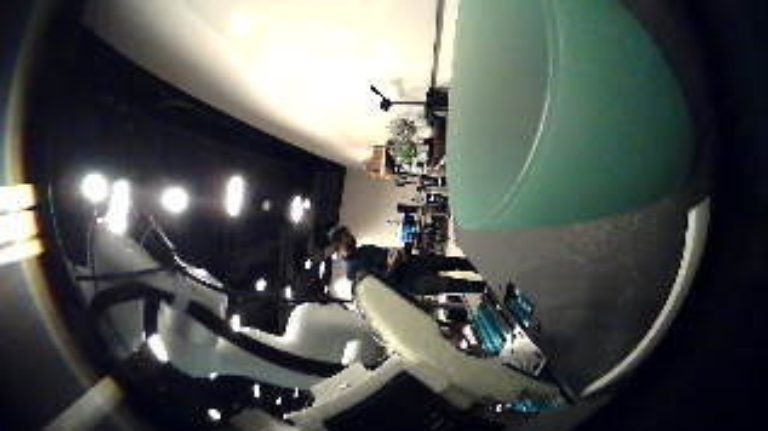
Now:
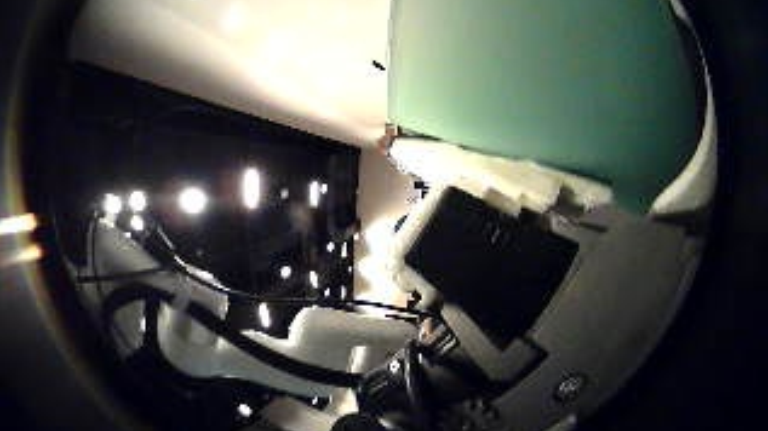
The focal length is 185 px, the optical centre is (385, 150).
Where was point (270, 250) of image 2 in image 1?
[248, 261]
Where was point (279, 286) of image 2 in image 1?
[253, 298]
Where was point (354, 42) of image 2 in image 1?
[355, 67]
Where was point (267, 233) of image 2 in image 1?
[247, 243]
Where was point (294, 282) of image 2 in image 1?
[269, 295]
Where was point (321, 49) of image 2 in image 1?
[322, 69]
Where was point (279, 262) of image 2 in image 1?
[256, 274]
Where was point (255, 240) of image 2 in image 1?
[232, 249]
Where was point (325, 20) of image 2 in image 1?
[331, 44]
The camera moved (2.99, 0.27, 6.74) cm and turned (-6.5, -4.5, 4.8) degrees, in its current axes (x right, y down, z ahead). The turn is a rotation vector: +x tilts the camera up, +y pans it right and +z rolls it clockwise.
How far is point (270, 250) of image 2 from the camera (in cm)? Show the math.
Match in image 1: (248, 261)
Lens distortion: too large to triangulate
Estimated depth ≈ 299.7 cm
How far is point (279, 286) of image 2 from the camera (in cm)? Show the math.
Match in image 1: (253, 298)
Lens distortion: too large to triangulate
Estimated depth ≈ 303.5 cm
